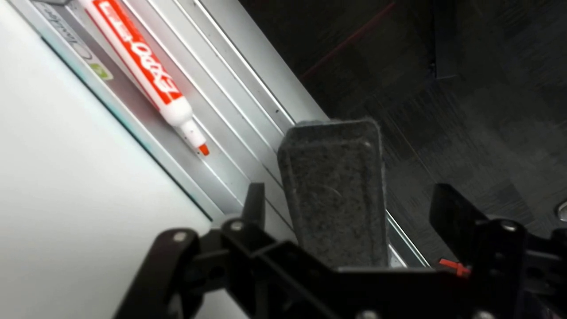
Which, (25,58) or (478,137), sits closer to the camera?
(25,58)

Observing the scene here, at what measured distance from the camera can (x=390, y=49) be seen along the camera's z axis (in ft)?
3.894

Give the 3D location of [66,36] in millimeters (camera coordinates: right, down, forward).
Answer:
(-114, -64, 169)

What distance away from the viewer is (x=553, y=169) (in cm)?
128.2

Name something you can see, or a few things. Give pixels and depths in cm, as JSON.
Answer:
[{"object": "dark grey felt block", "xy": [332, 191], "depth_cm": 17.0}]

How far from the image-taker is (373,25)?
45.91 inches

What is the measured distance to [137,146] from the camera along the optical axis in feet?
0.586

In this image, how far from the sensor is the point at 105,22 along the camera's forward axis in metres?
0.176

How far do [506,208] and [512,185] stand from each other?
0.103m

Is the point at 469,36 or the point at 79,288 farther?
the point at 469,36

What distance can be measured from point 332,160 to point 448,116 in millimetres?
1253

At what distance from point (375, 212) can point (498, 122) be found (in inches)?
52.17

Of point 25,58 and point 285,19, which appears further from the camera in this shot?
point 285,19

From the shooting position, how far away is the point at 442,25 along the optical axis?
44.45 inches

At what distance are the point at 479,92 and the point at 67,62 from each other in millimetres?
1350

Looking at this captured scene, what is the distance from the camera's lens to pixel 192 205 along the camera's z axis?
18.7 centimetres

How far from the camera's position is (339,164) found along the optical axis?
16.3cm

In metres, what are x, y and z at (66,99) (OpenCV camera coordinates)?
(-0.106, -0.029, 0.158)
